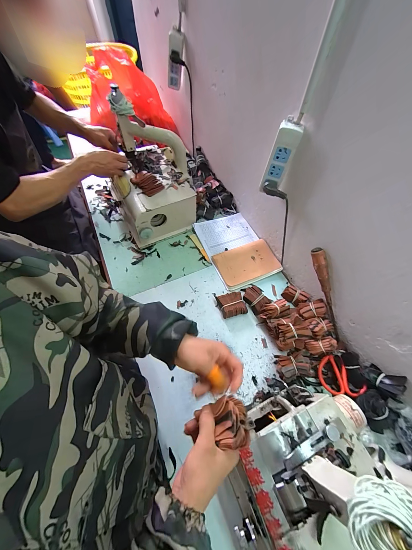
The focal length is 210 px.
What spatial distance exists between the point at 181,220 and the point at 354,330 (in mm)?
622

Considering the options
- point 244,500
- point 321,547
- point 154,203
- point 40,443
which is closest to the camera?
point 40,443

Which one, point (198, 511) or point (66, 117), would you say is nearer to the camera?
point (198, 511)

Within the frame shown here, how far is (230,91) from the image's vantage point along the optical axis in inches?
25.64

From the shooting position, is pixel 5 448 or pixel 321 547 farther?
pixel 321 547

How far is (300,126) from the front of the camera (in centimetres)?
44.2

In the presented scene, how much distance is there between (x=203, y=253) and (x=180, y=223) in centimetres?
14.0

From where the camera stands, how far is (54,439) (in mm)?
195

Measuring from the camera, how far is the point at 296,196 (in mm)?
555

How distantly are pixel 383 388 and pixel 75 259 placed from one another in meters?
0.673

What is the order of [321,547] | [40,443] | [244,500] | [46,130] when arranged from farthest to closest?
[46,130]
[244,500]
[321,547]
[40,443]

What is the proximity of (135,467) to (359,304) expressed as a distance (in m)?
0.546

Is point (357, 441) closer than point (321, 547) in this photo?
No

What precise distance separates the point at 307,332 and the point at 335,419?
0.613ft

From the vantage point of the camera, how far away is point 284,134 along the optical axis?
1.475ft

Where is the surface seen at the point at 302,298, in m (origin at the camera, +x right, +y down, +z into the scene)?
(0.294, 0.071, 0.634)

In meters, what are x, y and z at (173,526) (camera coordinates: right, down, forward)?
(-0.036, 0.274, 0.227)

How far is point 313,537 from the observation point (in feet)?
1.022

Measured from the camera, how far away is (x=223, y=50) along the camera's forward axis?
0.552 m

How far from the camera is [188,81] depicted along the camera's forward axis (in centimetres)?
80.8

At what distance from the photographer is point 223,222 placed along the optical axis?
815 millimetres

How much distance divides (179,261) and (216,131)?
1.798 ft

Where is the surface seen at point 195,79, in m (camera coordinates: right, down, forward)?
(-0.041, -0.735, 0.781)
